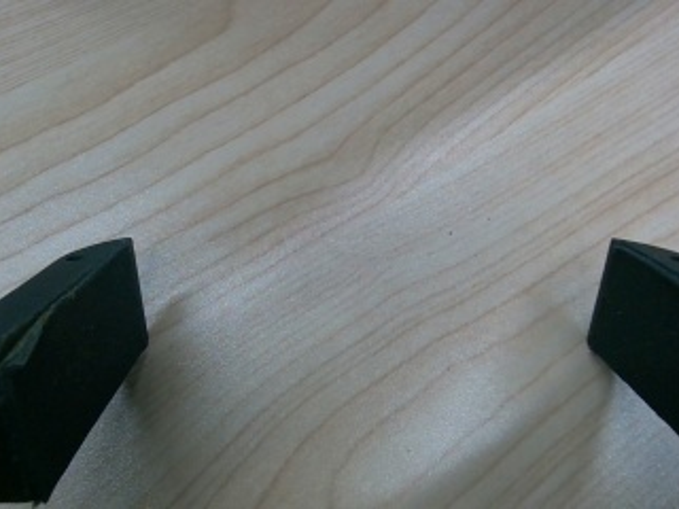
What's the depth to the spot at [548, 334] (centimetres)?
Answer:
12.3
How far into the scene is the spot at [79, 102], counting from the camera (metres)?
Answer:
0.148
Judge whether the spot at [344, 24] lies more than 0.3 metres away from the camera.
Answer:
No
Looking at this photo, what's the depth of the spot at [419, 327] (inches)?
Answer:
4.8
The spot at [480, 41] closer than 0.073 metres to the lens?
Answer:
No
